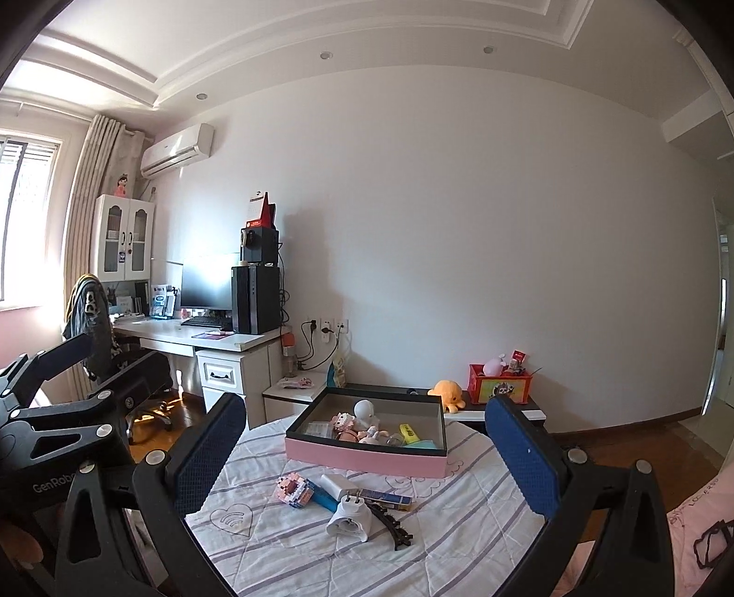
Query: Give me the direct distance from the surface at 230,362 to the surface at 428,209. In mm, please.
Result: 1349 mm
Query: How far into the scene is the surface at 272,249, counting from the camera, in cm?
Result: 160.4 cm
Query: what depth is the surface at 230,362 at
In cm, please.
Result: 123.8 cm
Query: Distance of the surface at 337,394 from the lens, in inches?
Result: 26.4 in
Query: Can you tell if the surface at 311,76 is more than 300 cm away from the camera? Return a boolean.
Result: false
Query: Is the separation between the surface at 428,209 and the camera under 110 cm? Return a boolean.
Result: false
